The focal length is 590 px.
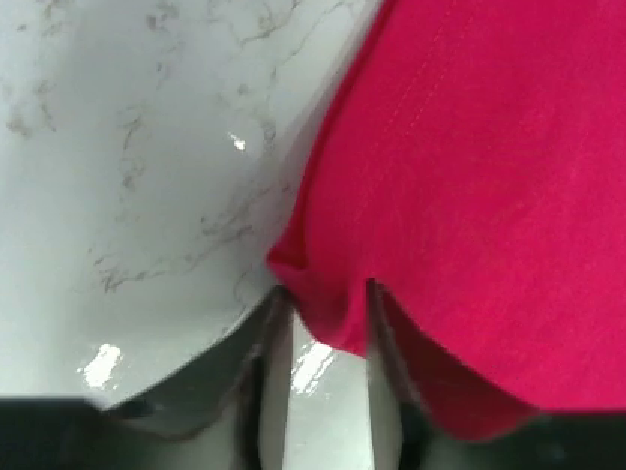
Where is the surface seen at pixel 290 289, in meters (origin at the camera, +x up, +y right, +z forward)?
(-0.014, -0.006, 0.151)

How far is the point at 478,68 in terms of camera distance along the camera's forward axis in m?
0.147

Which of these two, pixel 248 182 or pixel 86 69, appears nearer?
pixel 86 69

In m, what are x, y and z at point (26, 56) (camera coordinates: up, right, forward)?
(0.033, -0.053, 0.110)

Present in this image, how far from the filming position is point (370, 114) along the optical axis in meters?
0.141

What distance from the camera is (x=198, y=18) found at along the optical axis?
0.390 ft

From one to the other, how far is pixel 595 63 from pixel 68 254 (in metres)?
0.146

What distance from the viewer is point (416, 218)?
0.158 metres

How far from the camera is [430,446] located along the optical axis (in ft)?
0.195

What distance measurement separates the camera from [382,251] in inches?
6.22

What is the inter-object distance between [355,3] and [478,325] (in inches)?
4.14

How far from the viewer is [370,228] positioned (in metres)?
0.153

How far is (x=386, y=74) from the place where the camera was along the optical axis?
0.138 metres

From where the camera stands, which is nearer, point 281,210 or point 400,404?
point 400,404

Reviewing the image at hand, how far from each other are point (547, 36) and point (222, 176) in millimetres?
92

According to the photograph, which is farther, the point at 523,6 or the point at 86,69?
the point at 523,6

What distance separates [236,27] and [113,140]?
0.035 m

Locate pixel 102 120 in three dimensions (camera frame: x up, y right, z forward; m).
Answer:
(0.023, -0.042, 0.120)

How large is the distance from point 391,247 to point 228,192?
0.048 m

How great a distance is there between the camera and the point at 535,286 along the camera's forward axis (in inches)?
7.33

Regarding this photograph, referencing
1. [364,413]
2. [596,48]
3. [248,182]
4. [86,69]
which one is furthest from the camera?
[364,413]

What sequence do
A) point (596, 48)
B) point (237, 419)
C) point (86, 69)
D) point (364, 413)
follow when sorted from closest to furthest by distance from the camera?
point (237, 419), point (86, 69), point (596, 48), point (364, 413)
